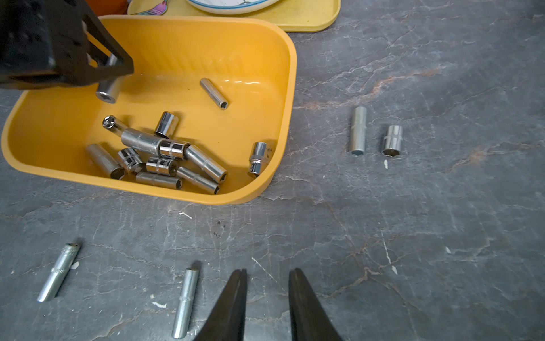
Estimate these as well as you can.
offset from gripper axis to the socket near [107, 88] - 0.147m left and 0.073m up
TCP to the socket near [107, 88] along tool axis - 0.123m
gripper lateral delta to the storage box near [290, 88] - 0.017m right
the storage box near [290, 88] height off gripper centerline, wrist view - 0.075m up
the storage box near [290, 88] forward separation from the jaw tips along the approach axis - 0.097m
